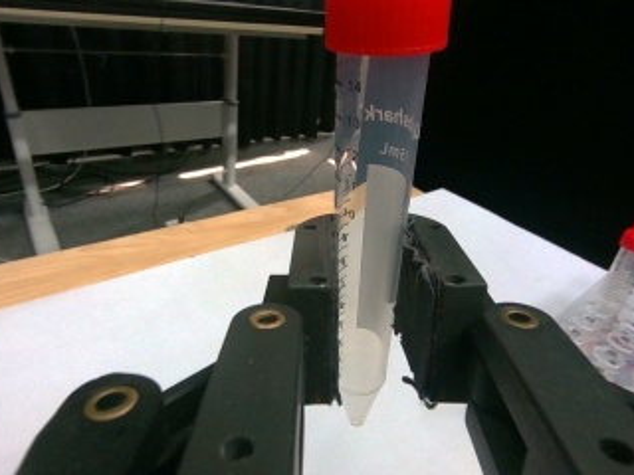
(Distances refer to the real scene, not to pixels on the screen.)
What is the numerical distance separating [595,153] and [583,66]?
179 millimetres

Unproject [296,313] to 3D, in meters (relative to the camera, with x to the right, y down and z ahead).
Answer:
(-0.003, 0.012, 0.071)

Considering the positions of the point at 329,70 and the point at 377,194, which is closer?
the point at 377,194

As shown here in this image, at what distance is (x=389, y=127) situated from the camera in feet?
0.225

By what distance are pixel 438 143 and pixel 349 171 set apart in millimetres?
1310

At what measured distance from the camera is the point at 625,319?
0.300 metres

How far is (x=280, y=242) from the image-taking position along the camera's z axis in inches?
18.45

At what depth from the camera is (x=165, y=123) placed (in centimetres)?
174.1

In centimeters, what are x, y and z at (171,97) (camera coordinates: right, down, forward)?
(-66.5, -64.0, 198.2)

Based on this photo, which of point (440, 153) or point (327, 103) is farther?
point (327, 103)

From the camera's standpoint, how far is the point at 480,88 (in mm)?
1120

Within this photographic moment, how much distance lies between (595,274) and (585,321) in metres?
0.235

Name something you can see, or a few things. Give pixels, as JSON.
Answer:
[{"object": "clear red-capped tube", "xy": [373, 218]}]

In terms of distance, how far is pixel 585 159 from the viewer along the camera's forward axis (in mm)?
886

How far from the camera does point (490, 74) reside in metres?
1.081

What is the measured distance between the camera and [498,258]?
1.612 feet

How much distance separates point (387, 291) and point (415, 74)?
0.044 m

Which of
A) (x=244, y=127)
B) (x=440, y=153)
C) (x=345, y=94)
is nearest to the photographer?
(x=345, y=94)
